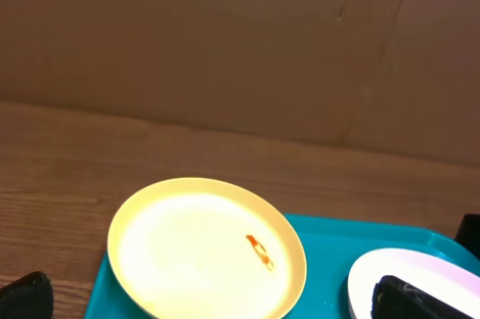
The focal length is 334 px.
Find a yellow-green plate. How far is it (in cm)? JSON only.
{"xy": [206, 250], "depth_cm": 32.9}
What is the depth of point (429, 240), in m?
0.411
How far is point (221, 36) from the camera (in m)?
0.535
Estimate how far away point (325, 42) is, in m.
0.548
